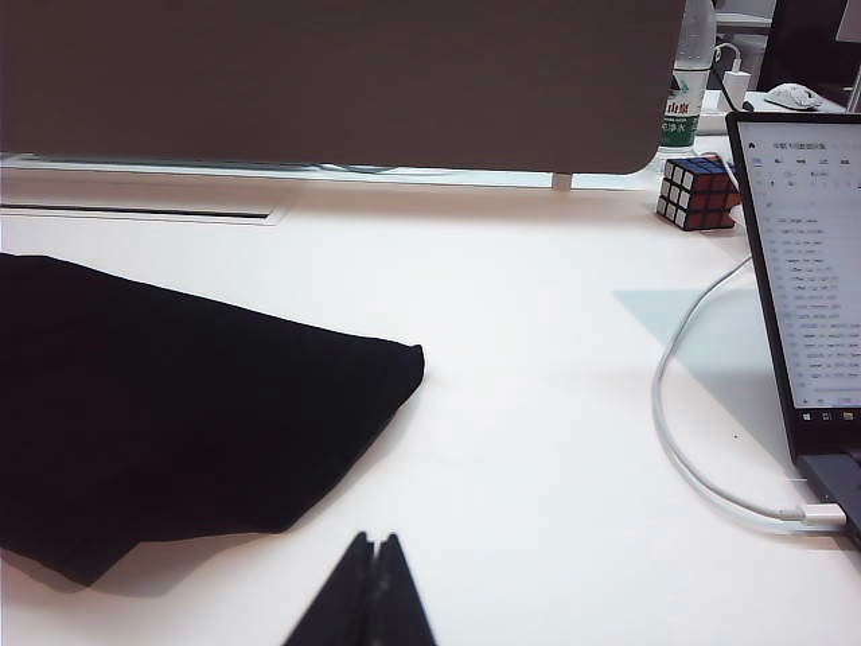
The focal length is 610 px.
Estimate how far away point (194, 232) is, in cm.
59.2
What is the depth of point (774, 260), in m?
0.353
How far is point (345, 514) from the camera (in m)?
0.293
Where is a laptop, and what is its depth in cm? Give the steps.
Pixel: (805, 269)
Opposite edges: (793, 113), (793, 463)
Span in the image = 463 - 113 = 350 px
Physical span ≈ 20.8 cm
Distance = focal length * physical span / span in the image = 610 * 20.8 / 350 = 36.3 cm
